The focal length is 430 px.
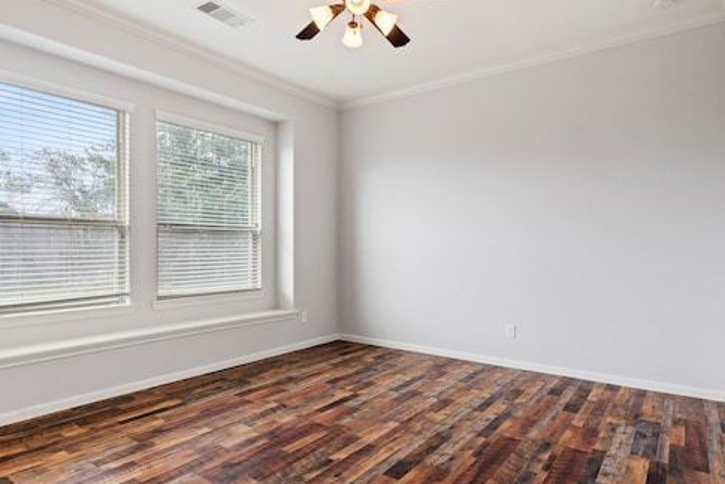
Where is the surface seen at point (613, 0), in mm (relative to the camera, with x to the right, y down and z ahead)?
(1811, -1735, 2986)

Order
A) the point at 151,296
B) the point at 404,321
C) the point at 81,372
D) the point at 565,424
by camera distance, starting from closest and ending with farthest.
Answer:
the point at 565,424
the point at 81,372
the point at 151,296
the point at 404,321

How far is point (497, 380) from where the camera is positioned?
12.2 feet

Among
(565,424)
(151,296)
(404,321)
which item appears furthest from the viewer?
(404,321)

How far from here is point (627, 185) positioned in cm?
347

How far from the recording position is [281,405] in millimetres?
3274

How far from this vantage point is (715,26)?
10.1 ft

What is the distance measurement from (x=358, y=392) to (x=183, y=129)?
3.00m

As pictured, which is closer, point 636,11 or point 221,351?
point 636,11

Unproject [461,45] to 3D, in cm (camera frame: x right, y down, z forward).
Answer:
(88, -174, 377)

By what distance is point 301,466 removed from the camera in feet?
7.74

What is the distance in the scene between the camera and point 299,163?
201 inches

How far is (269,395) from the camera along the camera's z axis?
138 inches

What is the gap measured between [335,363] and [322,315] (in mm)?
1041

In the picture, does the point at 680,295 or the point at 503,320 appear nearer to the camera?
the point at 680,295

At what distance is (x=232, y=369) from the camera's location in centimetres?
428

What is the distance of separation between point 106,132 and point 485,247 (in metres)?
3.57

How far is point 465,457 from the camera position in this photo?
2.39 metres

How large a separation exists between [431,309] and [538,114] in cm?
227

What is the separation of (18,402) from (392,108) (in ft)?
14.0

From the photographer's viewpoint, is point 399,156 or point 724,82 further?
point 399,156

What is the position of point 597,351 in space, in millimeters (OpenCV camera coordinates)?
(2054, 958, 3618)

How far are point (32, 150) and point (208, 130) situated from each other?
150 cm
